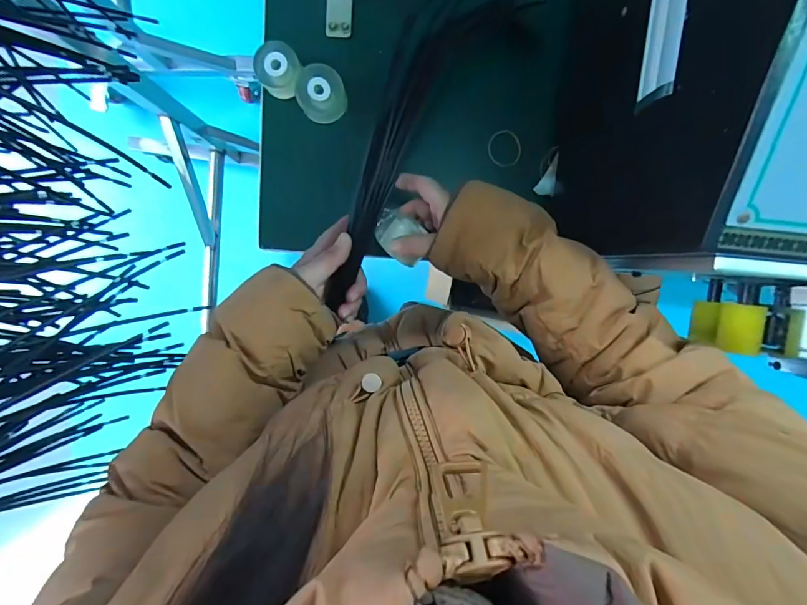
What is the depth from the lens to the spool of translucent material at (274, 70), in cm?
47.2
